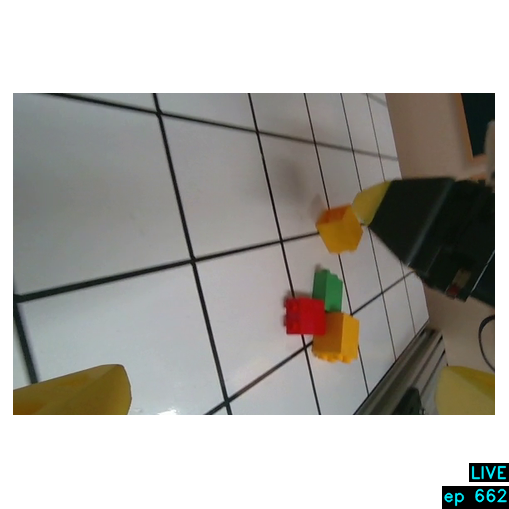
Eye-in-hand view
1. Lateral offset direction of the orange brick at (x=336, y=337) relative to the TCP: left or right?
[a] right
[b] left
a
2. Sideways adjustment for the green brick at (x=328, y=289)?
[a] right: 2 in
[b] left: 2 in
a
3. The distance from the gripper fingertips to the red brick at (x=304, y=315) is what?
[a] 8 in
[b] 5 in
a
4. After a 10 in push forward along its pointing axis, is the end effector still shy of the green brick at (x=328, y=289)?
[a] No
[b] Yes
a
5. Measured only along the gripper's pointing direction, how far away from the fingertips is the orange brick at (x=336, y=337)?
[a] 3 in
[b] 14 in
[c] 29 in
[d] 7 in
d
